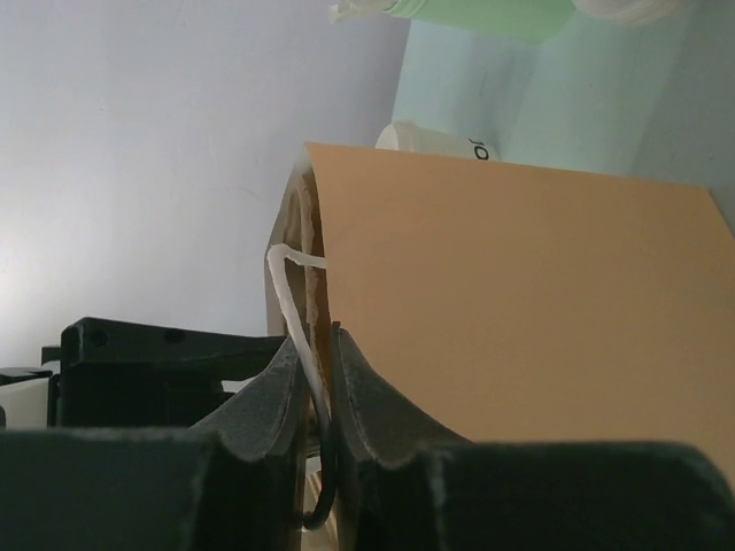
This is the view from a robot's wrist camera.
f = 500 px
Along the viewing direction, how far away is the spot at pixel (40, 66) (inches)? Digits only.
26.4
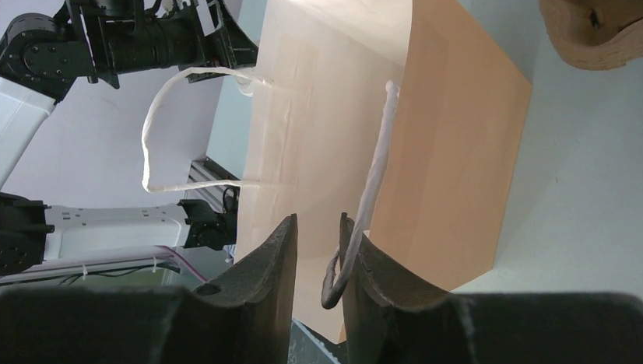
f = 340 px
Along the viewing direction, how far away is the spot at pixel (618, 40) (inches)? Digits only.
10.3
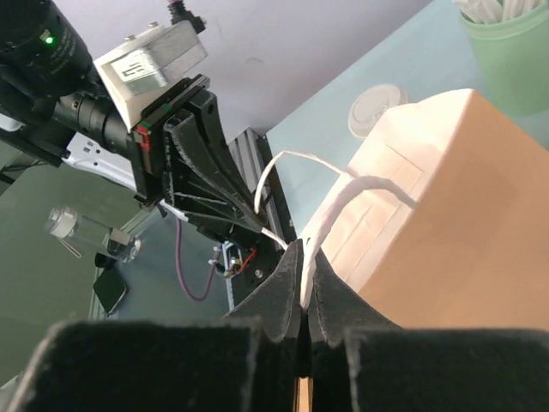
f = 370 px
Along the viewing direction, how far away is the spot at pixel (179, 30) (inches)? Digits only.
8.6
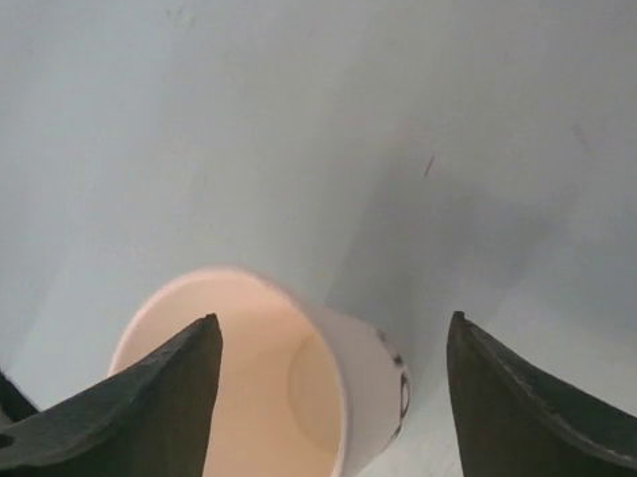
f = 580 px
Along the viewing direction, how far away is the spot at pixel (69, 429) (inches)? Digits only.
3.2
